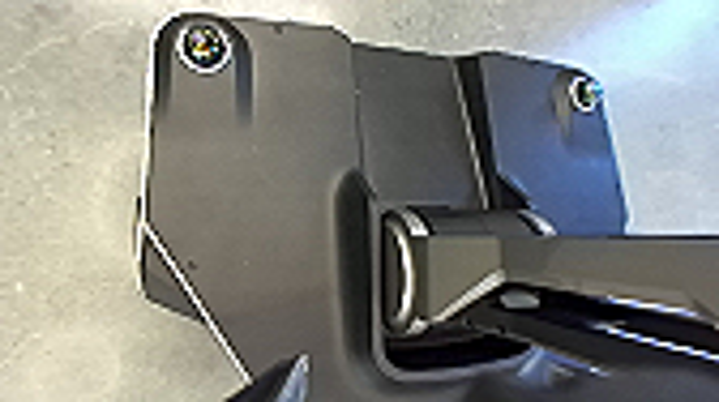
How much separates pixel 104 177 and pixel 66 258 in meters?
0.145

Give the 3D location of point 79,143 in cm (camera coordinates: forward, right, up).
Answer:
(64.7, -46.7, 9.7)

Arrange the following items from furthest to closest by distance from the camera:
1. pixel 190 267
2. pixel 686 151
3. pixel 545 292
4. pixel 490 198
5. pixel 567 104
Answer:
pixel 686 151 > pixel 567 104 > pixel 490 198 > pixel 190 267 > pixel 545 292

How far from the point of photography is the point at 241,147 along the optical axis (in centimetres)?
41.9

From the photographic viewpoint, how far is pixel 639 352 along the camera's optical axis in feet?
0.711

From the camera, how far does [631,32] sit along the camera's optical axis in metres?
1.086

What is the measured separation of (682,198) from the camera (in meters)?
1.119

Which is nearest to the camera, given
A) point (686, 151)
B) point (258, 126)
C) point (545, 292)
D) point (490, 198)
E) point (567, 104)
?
point (545, 292)

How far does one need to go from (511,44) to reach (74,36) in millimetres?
903

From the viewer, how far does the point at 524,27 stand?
0.961 m

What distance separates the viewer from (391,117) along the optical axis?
529 millimetres

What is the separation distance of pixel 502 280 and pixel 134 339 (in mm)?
637

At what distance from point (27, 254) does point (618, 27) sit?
1441 mm

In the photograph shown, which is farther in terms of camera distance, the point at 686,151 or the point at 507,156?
the point at 686,151

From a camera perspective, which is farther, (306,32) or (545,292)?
(306,32)

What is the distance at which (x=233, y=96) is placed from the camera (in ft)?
1.398

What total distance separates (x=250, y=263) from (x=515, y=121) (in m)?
0.413

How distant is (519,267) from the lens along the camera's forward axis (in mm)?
268

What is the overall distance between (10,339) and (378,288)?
0.618 m

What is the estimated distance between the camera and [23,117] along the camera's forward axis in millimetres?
628

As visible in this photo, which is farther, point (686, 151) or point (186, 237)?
point (686, 151)

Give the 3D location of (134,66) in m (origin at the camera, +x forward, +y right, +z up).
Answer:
(0.674, -0.390, 0.235)

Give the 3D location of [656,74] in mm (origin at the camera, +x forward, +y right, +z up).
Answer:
(1110, 852, 363)
